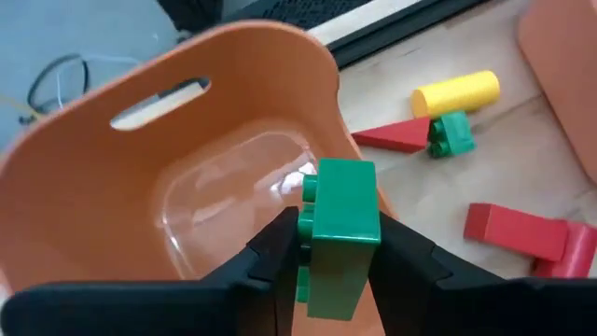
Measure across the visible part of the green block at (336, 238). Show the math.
Physical span ≈ 2.3 cm
Edge pixels: (300, 238), (379, 240)
Span in pixels = sqrt((379 - 300)^2 + (240 - 238)^2) = 79 px
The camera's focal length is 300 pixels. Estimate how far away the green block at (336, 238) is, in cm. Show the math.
Distance = focal length * physical span / span in pixels = 300 * 2.3 / 79 = 8.7 cm
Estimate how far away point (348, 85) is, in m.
0.265
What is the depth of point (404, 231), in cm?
8.5
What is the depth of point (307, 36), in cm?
14.2
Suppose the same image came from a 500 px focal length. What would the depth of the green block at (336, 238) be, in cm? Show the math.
Distance = focal length * physical span / span in pixels = 500 * 2.3 / 79 = 14.6 cm
